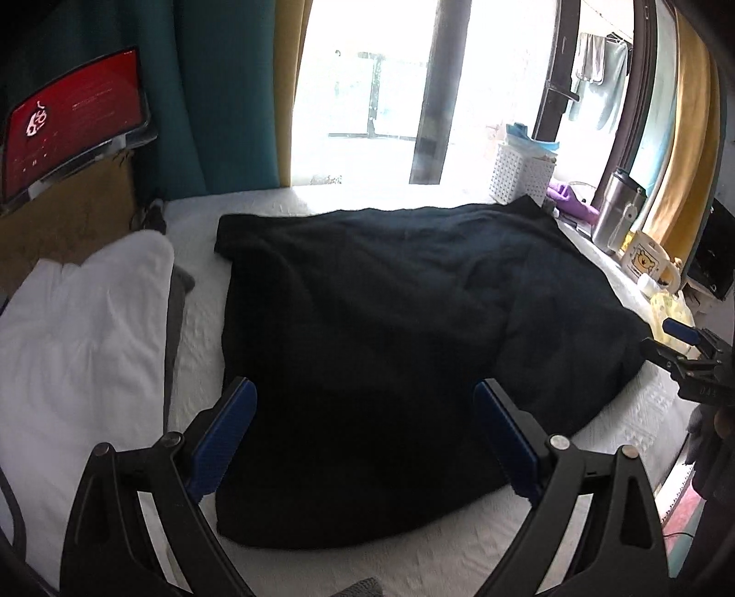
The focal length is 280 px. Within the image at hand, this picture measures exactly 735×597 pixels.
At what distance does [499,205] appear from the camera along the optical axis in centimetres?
42.9

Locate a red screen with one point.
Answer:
(74, 119)

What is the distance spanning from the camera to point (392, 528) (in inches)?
4.78

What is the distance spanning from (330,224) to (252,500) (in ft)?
0.976

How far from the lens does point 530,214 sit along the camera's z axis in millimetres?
415

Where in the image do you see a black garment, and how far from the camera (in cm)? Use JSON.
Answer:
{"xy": [390, 344], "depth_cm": 20.7}

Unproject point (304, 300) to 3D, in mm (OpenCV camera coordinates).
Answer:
(-50, -3, 227)

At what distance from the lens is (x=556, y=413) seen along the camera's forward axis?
172 mm

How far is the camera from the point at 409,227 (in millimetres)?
348

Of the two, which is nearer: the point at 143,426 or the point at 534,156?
the point at 143,426

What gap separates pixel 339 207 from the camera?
0.390 metres

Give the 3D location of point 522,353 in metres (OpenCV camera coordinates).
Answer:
(0.142, 0.045, 0.223)

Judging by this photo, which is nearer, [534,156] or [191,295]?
[191,295]

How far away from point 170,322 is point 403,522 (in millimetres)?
224

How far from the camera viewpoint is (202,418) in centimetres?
7.7

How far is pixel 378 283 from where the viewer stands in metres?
0.263

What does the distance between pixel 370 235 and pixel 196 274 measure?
0.664 feet

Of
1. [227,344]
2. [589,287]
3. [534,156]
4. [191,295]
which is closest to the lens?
[227,344]

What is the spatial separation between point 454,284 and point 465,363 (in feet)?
0.324
